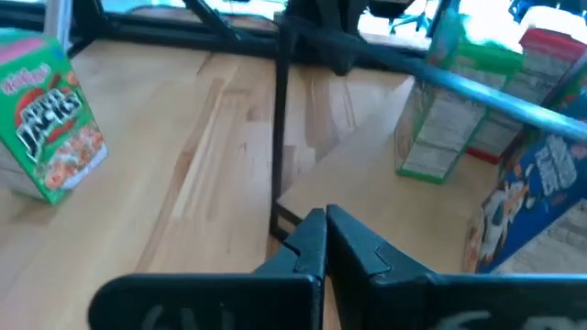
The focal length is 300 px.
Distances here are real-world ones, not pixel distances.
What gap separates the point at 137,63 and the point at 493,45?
457 millimetres

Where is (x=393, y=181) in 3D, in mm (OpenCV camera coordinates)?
(84, 14, 264)

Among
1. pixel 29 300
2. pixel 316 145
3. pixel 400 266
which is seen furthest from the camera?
pixel 316 145

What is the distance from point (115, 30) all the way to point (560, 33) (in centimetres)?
57.4

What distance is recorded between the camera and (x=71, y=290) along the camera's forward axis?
21.2 centimetres

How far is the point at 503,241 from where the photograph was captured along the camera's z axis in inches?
6.55

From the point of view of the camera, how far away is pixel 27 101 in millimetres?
214

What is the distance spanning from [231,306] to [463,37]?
226 mm

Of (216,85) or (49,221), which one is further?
(216,85)

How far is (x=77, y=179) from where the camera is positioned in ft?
0.904

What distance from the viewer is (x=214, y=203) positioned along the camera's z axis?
281 millimetres

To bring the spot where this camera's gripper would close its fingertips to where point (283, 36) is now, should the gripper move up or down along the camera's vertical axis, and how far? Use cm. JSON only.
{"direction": "up", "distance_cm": 8.3}

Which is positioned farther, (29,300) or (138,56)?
(138,56)

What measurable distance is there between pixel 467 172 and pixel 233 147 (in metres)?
0.243

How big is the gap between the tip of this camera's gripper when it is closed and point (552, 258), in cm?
12.6

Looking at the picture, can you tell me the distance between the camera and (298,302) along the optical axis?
3.6 cm

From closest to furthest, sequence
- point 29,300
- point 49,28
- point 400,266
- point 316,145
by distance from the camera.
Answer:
point 400,266 < point 29,300 < point 316,145 < point 49,28

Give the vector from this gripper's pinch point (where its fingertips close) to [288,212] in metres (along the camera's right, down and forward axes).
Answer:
(-0.018, 0.017, 0.121)

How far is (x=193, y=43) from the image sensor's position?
0.491 meters

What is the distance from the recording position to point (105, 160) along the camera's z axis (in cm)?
30.2

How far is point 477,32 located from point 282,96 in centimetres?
14.7

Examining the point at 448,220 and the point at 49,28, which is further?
the point at 49,28

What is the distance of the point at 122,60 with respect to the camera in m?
0.448

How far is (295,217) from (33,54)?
0.730ft

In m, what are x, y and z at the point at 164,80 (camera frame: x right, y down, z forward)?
(-0.191, -0.122, 0.422)

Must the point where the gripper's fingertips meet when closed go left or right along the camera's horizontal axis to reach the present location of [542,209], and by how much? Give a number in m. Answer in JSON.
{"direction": "right", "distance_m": 0.108}

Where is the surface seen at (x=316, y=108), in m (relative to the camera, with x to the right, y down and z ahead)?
(0.025, -0.079, 0.413)
